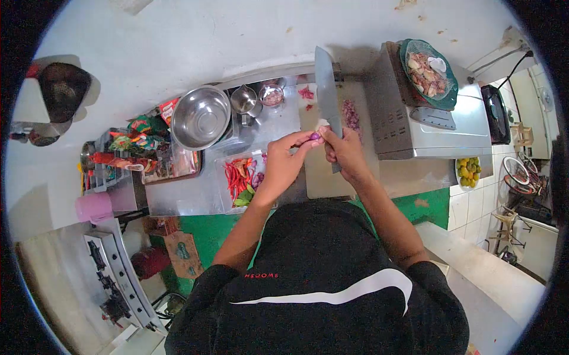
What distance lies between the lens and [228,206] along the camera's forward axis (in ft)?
2.275

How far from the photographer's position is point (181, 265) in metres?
1.590

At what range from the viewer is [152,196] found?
73.9 cm

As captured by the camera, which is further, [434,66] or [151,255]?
[151,255]

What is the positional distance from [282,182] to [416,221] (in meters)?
1.630

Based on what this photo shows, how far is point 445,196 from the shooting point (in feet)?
4.253

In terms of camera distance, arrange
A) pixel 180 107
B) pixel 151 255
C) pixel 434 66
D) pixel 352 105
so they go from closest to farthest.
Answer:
pixel 434 66 < pixel 180 107 < pixel 352 105 < pixel 151 255

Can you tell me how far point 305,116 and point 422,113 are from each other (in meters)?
0.409

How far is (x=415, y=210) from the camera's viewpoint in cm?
131.8

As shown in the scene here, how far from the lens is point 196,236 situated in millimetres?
1537

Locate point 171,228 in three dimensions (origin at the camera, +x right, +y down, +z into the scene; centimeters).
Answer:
(-109.0, 46.1, 147.8)

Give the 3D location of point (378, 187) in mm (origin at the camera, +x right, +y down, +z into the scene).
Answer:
(183, 12, 324)

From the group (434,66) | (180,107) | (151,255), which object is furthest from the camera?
(151,255)

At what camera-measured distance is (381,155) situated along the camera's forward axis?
57.4 cm

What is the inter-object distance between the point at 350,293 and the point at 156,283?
241.5 centimetres

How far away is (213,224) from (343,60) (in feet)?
5.017

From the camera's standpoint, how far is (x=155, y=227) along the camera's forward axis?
4.744ft

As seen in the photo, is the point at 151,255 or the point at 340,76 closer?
the point at 340,76

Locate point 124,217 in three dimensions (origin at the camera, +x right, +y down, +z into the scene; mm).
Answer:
(-1055, 241, 835)

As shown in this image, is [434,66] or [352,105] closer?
[434,66]

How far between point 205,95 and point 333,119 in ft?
1.468

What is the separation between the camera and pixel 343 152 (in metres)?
0.340

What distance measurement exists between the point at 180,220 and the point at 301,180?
1385mm
